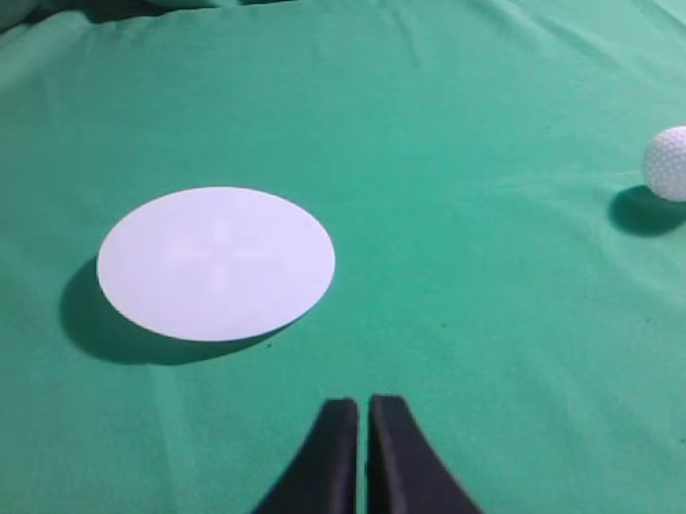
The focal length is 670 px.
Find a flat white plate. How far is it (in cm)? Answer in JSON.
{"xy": [216, 263], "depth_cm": 34.6}
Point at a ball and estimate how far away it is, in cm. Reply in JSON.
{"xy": [683, 162], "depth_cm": 35.0}
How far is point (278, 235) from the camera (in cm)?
36.0
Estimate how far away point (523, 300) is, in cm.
32.1
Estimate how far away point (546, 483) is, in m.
0.248
